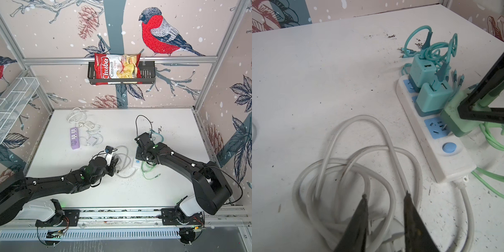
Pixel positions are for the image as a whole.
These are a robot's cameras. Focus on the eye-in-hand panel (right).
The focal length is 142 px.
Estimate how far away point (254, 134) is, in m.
0.214
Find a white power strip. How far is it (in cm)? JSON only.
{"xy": [452, 161], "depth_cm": 19.2}
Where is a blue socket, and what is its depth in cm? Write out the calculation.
Pixel: (437, 128)
Edges: (432, 118), (443, 137)
Span in the image = sqrt((443 - 432)^2 + (137 - 118)^2) = 22 px
Physical span: about 3.2 cm
Depth = focal length * physical span / span in the image = 142 * 3.2 / 22 = 20.7 cm
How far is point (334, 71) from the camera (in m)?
0.309
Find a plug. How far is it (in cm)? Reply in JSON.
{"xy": [456, 122], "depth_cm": 18.1}
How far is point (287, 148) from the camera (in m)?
0.207
